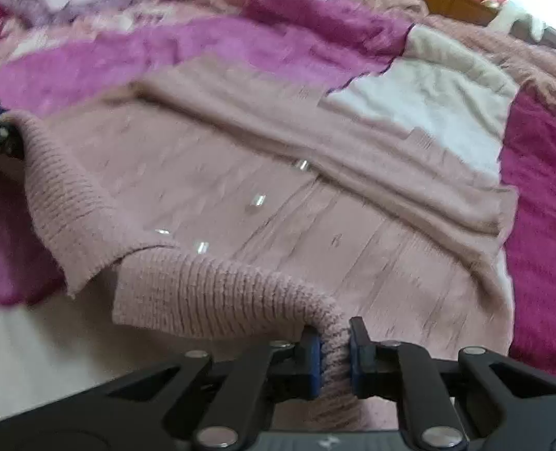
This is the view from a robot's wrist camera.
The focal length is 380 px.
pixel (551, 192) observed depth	470 millimetres
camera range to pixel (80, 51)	512 millimetres
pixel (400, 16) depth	1078 millimetres
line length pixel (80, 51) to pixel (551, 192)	764 millimetres
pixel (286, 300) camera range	135 millimetres
